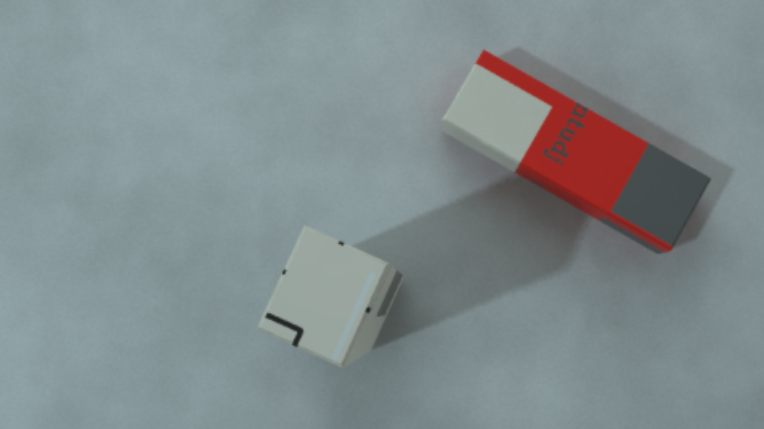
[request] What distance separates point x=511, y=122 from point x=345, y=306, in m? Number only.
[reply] 0.116
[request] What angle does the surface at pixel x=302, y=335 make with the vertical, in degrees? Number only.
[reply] 89
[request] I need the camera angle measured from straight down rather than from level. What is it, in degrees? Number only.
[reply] 6
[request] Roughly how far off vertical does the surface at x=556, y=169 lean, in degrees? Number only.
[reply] 90
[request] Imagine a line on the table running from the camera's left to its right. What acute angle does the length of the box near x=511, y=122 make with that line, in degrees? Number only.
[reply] 30
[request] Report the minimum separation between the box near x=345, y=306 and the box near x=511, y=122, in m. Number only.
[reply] 0.051
